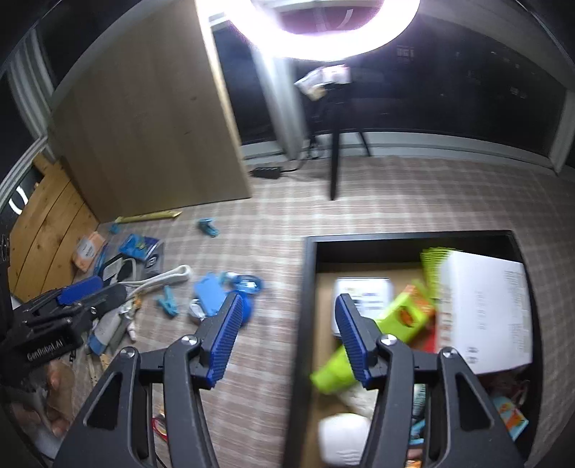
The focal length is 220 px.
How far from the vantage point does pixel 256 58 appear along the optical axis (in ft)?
0.93

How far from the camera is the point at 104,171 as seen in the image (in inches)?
15.26

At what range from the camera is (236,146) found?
340mm

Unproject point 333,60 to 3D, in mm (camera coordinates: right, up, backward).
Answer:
(63, 248, -227)

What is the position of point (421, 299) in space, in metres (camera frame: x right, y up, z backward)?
(0.147, -0.065, -0.207)

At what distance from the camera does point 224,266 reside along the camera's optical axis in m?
0.33

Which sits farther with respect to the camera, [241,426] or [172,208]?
[172,208]

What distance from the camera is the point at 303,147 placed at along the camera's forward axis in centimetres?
44.8

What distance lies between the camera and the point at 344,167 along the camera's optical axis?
15.91 inches

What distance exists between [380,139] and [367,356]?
0.47 m

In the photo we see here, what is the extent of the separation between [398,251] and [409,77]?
1.177 ft

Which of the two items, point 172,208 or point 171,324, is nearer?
point 171,324

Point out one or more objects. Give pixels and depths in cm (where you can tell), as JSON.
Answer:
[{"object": "tripod", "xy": [334, 166], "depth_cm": 33.4}, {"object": "white carton", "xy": [485, 306]}, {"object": "black box", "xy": [309, 288], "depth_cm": 23.2}]

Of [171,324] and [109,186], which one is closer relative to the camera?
[171,324]

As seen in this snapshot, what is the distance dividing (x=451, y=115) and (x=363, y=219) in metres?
0.36

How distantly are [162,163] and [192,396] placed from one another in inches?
17.13

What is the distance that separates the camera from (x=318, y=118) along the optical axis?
41.0cm

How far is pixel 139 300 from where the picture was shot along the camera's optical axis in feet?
1.04
